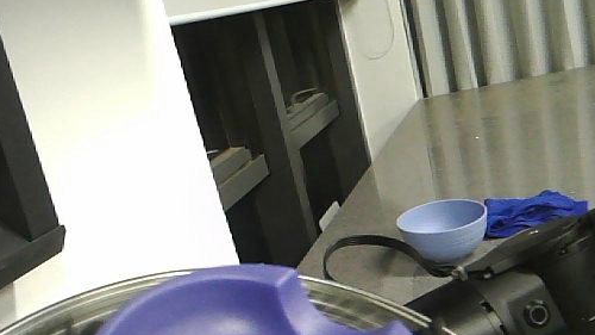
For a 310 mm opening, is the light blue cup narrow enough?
yes

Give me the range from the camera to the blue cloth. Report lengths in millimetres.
1035

